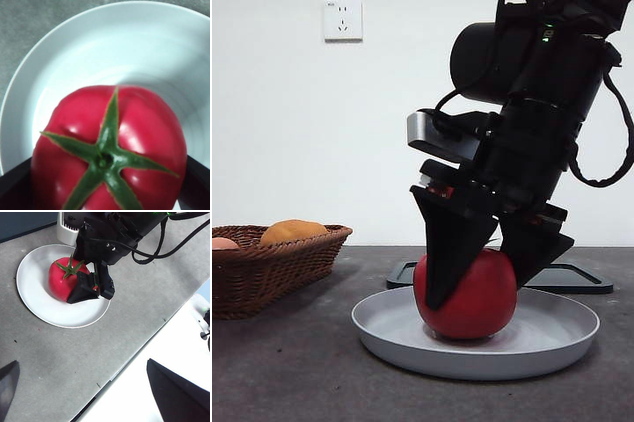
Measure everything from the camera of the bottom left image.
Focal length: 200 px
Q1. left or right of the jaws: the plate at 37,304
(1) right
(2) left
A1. 2

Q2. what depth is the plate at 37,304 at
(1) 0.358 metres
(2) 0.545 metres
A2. 1

